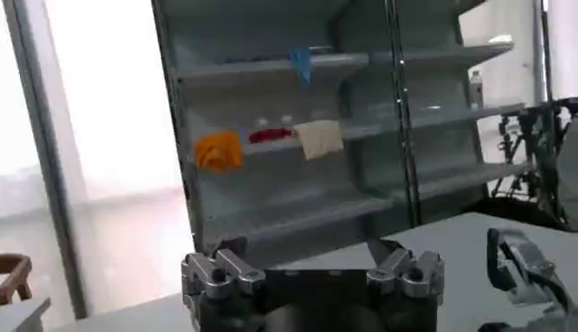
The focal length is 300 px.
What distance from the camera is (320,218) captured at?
51.83 inches

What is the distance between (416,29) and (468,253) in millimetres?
1715

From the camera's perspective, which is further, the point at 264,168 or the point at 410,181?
the point at 264,168

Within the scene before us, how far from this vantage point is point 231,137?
120.8 centimetres

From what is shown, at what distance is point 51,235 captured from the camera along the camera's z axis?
157.1 cm

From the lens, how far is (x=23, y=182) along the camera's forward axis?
1.53 meters

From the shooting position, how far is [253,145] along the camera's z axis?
4.091 ft

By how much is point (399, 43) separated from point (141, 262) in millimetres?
1744

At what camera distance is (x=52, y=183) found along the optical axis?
5.060ft

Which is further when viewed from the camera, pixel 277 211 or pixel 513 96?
pixel 513 96

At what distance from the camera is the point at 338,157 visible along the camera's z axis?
1741 millimetres

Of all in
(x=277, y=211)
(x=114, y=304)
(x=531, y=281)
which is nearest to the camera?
(x=531, y=281)

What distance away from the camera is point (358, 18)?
146.4cm

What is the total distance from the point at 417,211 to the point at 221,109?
1092mm

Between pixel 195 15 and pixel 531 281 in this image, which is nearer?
pixel 531 281

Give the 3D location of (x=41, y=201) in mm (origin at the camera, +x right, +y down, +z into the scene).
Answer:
(-1304, 169, 1553)

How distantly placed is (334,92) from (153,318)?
4.857 ft

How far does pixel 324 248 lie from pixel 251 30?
1277mm

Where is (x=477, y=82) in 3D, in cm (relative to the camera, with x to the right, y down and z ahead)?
(104.0, -48.4, 164.1)

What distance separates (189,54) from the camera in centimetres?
152.7

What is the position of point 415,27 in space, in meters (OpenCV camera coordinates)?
(0.808, -0.912, 1.898)

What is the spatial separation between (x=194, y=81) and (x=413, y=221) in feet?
3.79

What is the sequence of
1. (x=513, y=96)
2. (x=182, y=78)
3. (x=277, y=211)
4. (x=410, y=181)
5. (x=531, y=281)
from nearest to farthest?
(x=531, y=281), (x=182, y=78), (x=410, y=181), (x=277, y=211), (x=513, y=96)
